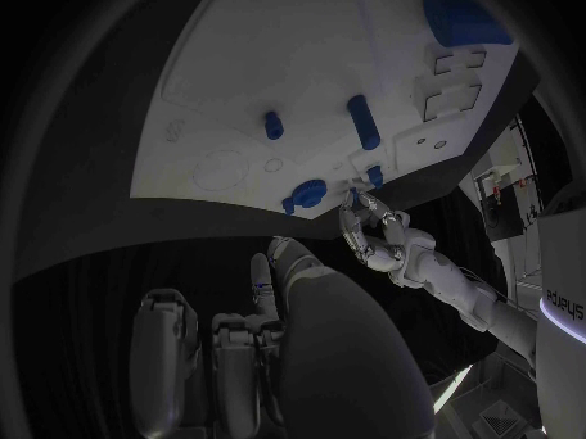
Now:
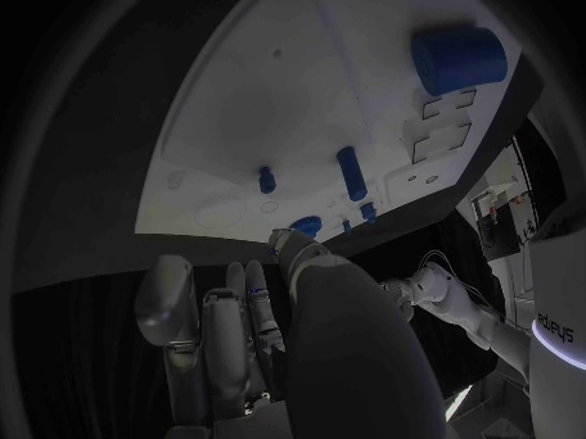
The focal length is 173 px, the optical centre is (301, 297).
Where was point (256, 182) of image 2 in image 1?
[262, 129]
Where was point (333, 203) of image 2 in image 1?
[339, 165]
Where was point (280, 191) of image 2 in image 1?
[286, 145]
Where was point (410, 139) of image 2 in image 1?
[422, 94]
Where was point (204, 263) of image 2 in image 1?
[204, 234]
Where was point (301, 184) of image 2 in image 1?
[309, 136]
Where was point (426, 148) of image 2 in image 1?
[437, 106]
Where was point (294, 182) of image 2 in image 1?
[302, 134]
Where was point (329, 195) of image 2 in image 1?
[336, 155]
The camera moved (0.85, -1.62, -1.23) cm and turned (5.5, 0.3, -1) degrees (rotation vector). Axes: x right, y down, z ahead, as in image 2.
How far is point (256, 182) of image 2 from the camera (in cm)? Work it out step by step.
In image 1: (262, 129)
Lens distortion: too large to triangulate
Estimated depth ≈ 13.4 cm
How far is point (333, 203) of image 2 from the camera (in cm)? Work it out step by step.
In image 1: (339, 165)
Lens distortion: too large to triangulate
Estimated depth ≈ 24.8 cm
